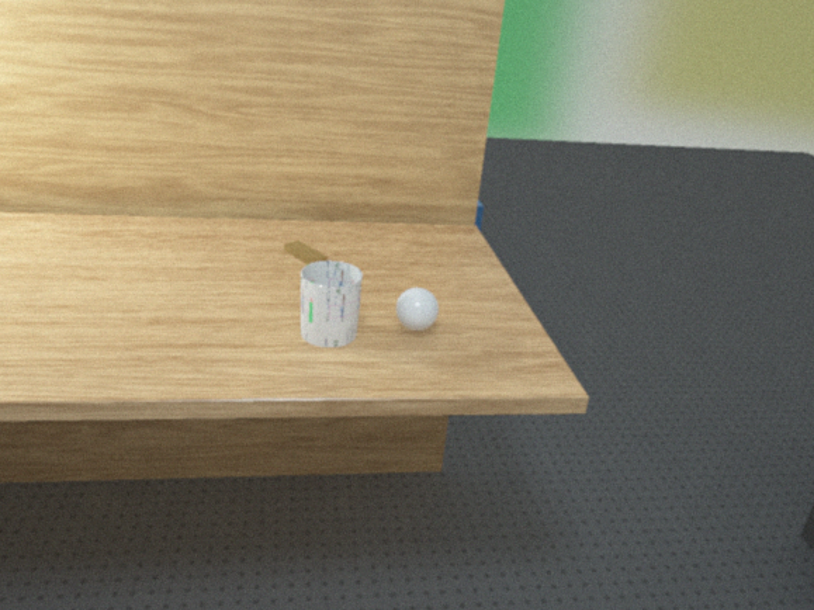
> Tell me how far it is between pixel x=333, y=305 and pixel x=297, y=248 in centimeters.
34.5 cm
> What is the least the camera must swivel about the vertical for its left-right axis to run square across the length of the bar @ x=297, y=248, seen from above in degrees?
46 degrees
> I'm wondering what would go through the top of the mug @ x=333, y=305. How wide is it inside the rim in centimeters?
8.8 cm
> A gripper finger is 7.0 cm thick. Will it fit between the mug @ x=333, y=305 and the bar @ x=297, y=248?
Yes
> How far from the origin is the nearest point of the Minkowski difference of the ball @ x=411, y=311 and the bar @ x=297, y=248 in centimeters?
23.6 cm
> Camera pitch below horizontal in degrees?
27 degrees
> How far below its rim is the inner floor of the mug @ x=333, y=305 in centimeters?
9.8 cm
